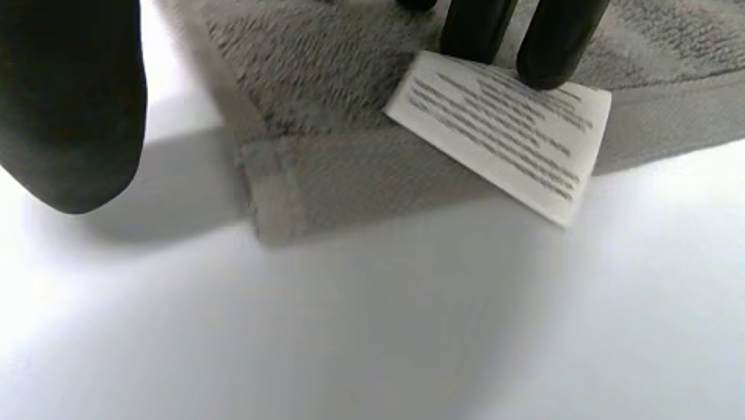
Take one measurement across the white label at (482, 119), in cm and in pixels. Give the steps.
Physical size ≈ 5.1 cm
Opposite edges: (397, 87), (594, 162)
Apparent size = √((594 − 397)² + (162 − 87)²) = 211 px
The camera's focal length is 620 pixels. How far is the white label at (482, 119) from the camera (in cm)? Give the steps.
Depth = focal length × physical size / apparent size = 620 × 5.1 / 211 = 15.0 cm
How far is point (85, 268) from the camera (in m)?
0.110
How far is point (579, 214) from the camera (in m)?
0.138
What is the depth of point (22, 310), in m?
0.103
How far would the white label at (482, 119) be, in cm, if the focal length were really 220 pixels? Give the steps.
Depth = focal length × physical size / apparent size = 220 × 5.1 / 211 = 5.3 cm
